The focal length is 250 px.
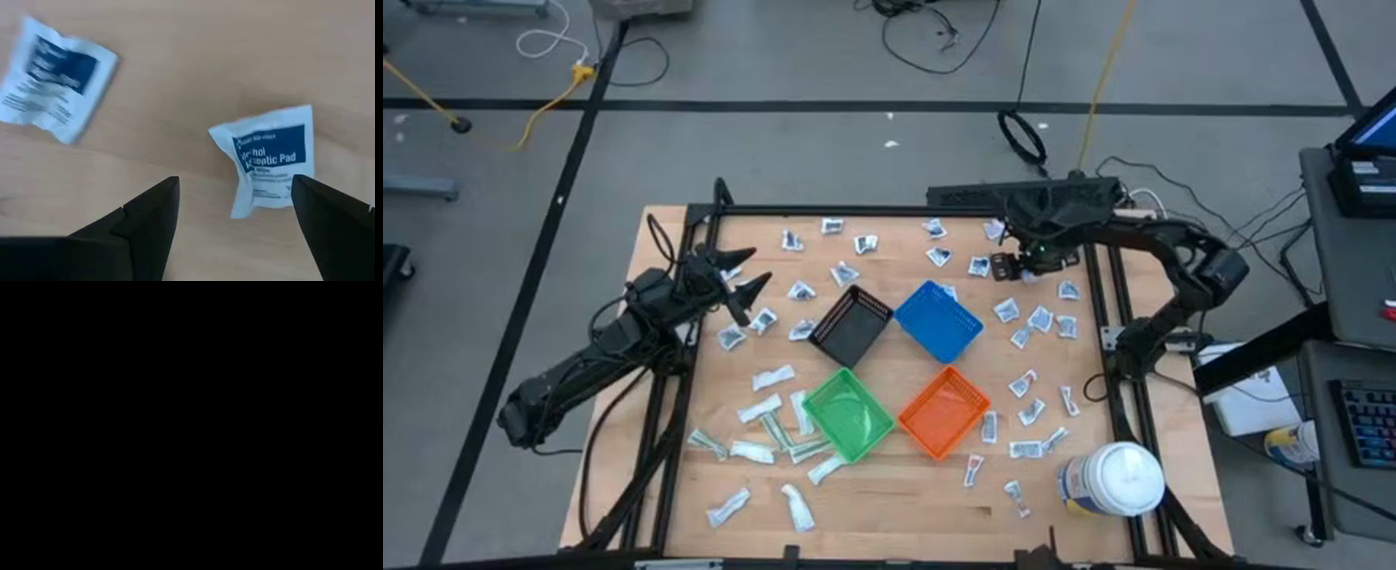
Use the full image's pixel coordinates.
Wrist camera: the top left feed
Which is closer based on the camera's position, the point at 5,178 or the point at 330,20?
the point at 330,20

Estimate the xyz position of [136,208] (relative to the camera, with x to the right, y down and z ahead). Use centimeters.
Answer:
(-1.5, 2.0, 7.4)

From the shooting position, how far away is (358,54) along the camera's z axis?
10.6cm

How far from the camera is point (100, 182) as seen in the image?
13.4 centimetres

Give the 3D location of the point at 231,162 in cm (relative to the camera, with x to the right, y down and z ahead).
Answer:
(2.2, 1.1, 12.4)

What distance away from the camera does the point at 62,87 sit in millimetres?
123

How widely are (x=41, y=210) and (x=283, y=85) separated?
0.462 feet

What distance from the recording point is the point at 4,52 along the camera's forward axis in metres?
0.13

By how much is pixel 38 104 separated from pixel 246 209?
11.3 centimetres

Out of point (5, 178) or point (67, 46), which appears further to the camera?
point (5, 178)

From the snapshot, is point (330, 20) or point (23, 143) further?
point (23, 143)

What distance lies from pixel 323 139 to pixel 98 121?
110mm

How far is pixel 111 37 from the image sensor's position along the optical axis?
4.65 inches

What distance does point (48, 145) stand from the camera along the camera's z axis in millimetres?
133

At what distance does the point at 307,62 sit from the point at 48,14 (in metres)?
0.12

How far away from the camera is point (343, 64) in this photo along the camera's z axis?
0.353ft

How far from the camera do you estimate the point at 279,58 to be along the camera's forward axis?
0.11 metres
